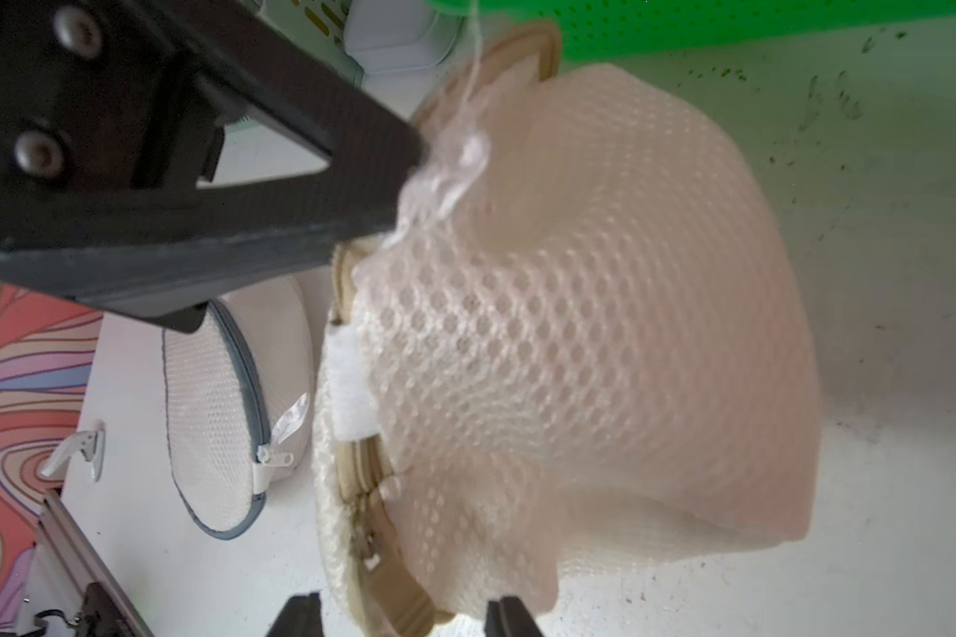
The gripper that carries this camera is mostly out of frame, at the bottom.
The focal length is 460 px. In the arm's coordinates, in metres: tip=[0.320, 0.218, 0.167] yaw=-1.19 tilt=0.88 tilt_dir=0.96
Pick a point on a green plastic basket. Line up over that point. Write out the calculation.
Green plastic basket: at (627, 4)
Going straight down, the gripper lands at: (453, 607)
Gap right in the picture ~ 0.046 m
Gap up in the picture ~ 0.209 m
Picture right, in the arm's axes = (cos(yaw), sin(yaw)) = (cos(-1.19), sin(-1.19)) = (0.372, -0.928)
Picture up, in the arm's axes = (-sin(yaw), cos(yaw)) = (0.928, 0.372)
Move = gap right * picture right + gap up * picture up = 0.046 * (0.372, -0.928) + 0.209 * (0.928, 0.372) = (0.211, 0.035) m
Goal = tip + move = (0.320, 0.218) + (0.211, 0.035) = (0.531, 0.253) m
Distance to move = sqrt(0.211**2 + 0.035**2) = 0.214 m
Lined up before the move (within 0.02 m)? 0.214 >= 0.02, so no
